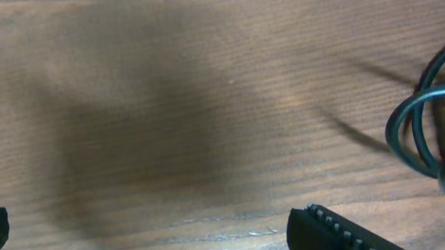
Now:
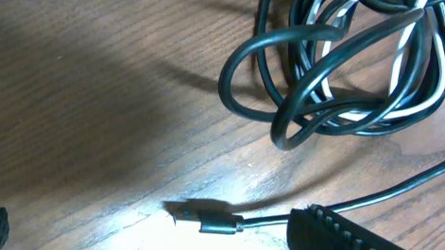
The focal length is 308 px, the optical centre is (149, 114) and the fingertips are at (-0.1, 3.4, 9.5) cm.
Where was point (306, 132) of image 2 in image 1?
out of view
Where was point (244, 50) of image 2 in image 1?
[414, 100]
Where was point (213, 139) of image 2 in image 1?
[350, 184]
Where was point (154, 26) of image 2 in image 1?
[315, 76]
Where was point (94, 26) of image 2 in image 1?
[264, 65]
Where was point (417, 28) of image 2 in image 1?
out of view
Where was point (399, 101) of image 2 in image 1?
out of view
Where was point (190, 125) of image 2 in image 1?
[331, 166]
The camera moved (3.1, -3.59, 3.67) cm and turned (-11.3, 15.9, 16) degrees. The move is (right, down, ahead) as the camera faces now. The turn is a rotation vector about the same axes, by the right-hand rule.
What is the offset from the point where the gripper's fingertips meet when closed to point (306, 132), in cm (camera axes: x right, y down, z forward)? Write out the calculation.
Match in image 1: out of view, so can't triangulate
Depth ≈ 12.5 cm
Right of the camera = (x - centre x) × depth / focal length = (306 - 149) × 12.5 / 308 = 6.4 cm
Down from the camera = (y - centre y) × depth / focal length = (132 - 114) × 12.5 / 308 = 0.7 cm
From the fingertips = (right, down, depth) - fingertips = (6.4, 0.7, 12.5) - (-0.1, 3.4, 9.5) = (6.5, -2.7, 3.0) cm
Would closing now pinch that exact spot? no
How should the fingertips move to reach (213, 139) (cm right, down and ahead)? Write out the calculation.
Match in image 1: (350, 184)
Lens distortion: small
Without the rotation = (350, 184) rotated by (11.3, -15.9, -16) degrees = (246, 79)
Shift in y = 79 - 139 = -60 px
Pixels from centre = 79 - 114 = -35 px
Depth = (focal length × move down - pixels from centre × move ahead) / shift = (308 × (-3.59) - (-35) × 3.67) / (-60) = (-1105.72 - (-128.45)) / (-60) = -977.27 / (-60) = 16.3 cm
Right of the camera = (x - centre x) × depth / focal length = (213 - 149) × 16.3 / 308 = 3.4 cm
Down from the camera = (y - centre y) × depth / focal length = (139 - 114) × 16.3 / 308 = 1.3 cm
From the fingertips = (right, down, depth) - fingertips = (3.4, 1.3, 16.3) - (-0.1, 3.4, 9.5) = (3.5, -2.1, 6.8) cm
Would closing now pinch that exact spot? no
